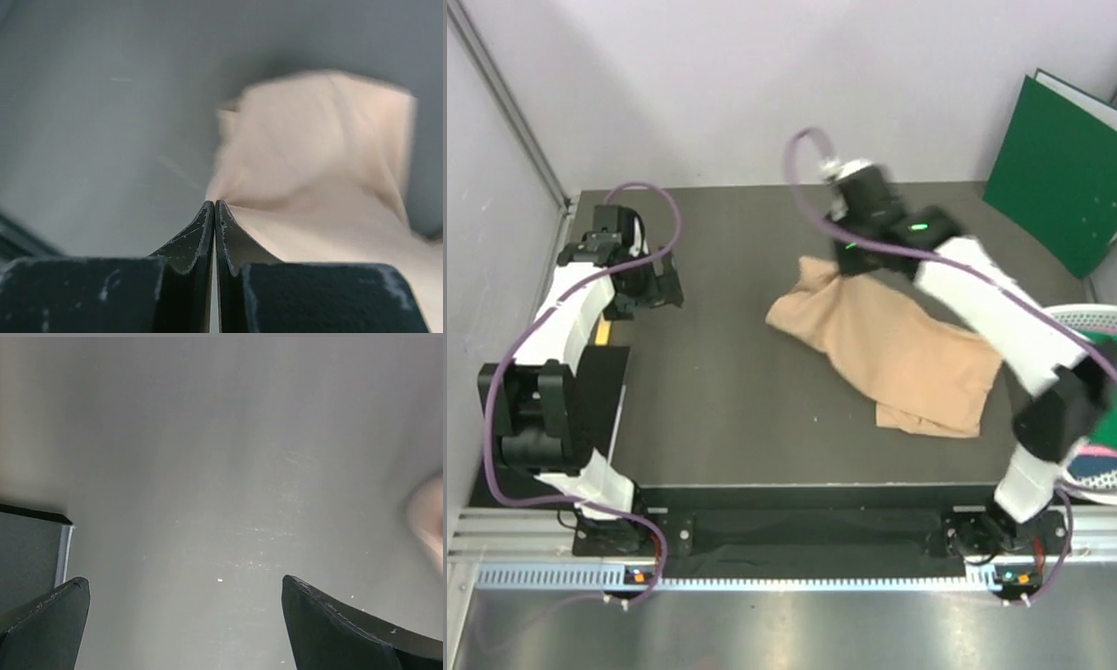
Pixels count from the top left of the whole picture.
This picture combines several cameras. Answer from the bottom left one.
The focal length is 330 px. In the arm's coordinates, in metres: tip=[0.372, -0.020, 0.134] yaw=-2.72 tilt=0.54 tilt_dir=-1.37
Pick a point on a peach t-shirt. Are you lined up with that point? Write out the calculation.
Peach t-shirt: at (431, 519)
Spot straight below the gripper: (166, 516)
Gap right in the image ≈ 0.230 m
Gap up in the image ≈ -0.012 m
Image right, in the arm's axes = (cos(yaw), sin(yaw)) = (cos(-2.72), sin(-2.72)) = (-0.912, -0.409)
Image up, in the arm's axes = (-sin(yaw), cos(yaw)) = (0.409, -0.912)
Move = gap right × image right + gap up × image up = 0.230 × (-0.912, -0.409) + (-0.012) × (0.409, -0.912) = (-0.215, -0.083) m
Goal = tip + move = (0.372, -0.020) + (-0.215, -0.083) = (0.157, -0.103) m
Distance to move = √((-0.215)² + (-0.083)²) = 0.230 m
Lined up (within 0.02 m)? 0.230 ≥ 0.02, so no
